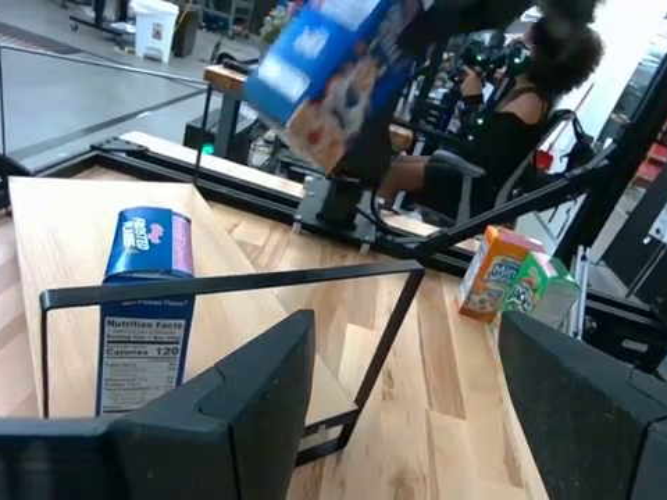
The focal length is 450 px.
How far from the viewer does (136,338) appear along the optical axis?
23.6 cm

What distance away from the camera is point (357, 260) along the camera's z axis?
671 millimetres

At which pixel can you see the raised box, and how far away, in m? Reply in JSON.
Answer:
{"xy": [328, 70], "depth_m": 0.275}

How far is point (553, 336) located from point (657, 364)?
84.1cm

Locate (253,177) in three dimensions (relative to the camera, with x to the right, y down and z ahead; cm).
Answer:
(-13.8, -12.8, 80.8)

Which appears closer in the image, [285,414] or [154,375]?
[285,414]

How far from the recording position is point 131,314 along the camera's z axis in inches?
8.95

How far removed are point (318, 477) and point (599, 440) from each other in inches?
12.48

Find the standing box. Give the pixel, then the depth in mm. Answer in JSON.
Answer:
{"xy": [141, 327], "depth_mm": 233}

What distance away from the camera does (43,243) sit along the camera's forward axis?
0.43m

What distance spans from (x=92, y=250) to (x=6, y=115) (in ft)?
10.51

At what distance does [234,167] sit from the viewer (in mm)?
829

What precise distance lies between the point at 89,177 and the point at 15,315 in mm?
310

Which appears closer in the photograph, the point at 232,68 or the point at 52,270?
the point at 52,270

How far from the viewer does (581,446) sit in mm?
69

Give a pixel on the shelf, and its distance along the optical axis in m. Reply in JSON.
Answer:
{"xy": [92, 229], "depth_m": 0.467}

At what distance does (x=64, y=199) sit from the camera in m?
0.50

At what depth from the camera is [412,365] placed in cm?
48.9

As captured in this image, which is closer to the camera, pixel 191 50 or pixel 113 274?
pixel 113 274

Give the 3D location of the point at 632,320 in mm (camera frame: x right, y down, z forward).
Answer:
(501, 117, 706)
